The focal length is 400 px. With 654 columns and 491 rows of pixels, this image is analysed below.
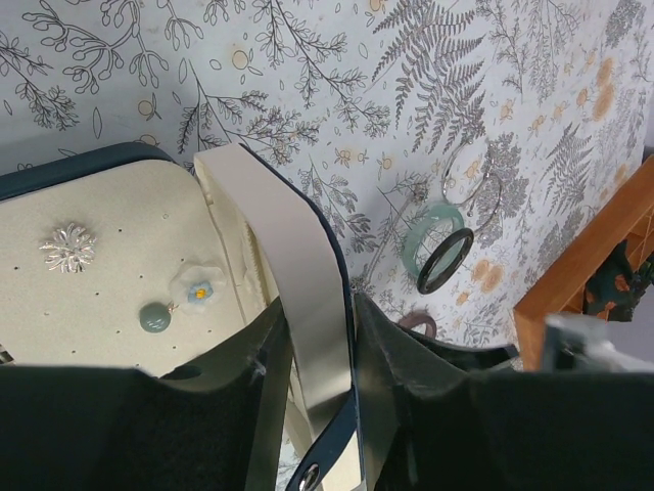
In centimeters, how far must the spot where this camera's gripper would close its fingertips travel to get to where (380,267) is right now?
20.7

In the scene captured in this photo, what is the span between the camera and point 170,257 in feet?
0.642

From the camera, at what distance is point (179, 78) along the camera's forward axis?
19.4 cm

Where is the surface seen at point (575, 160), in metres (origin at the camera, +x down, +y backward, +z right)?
(-0.110, -0.477, 0.299)

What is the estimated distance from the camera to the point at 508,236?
46.3 cm

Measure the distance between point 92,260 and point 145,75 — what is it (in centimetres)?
8.9

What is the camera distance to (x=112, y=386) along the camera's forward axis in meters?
0.034

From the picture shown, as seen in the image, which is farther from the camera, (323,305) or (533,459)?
(323,305)

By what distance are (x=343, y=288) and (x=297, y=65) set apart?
6.06 inches

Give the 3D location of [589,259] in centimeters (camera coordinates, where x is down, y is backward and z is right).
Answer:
(1.2, -56.0, 37.0)

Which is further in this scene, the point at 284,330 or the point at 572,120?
the point at 572,120

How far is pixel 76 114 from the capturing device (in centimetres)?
17.6

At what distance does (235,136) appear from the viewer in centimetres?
22.3

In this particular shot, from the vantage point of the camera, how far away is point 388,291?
373mm

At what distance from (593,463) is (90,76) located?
0.212 meters

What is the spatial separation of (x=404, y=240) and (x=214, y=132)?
19.6cm

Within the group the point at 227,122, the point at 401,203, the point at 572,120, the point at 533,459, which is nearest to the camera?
the point at 533,459

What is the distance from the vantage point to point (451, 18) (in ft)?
0.897

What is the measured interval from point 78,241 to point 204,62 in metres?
0.105

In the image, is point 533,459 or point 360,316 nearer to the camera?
point 533,459

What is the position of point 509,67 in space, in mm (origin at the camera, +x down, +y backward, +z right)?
(-154, -330, 151)

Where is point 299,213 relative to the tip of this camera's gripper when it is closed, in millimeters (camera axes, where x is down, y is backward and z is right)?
(-31, 21, -6)

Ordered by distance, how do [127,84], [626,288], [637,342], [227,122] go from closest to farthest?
[127,84]
[227,122]
[626,288]
[637,342]

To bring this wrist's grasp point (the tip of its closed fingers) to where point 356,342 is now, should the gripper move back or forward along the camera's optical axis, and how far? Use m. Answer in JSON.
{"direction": "back", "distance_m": 0.025}

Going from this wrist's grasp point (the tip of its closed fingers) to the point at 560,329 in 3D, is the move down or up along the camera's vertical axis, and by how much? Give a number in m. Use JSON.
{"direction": "down", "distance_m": 0.023}

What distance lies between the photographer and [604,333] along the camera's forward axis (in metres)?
0.203

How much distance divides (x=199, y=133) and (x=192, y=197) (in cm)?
4.2
